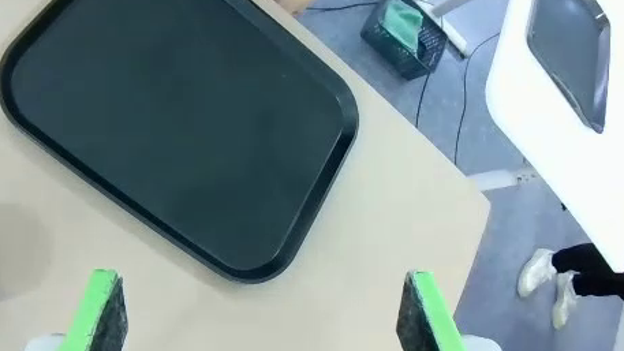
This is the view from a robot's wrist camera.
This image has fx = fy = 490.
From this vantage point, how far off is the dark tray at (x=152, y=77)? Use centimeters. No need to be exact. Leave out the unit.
48
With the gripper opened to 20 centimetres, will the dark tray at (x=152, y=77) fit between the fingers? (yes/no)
No.
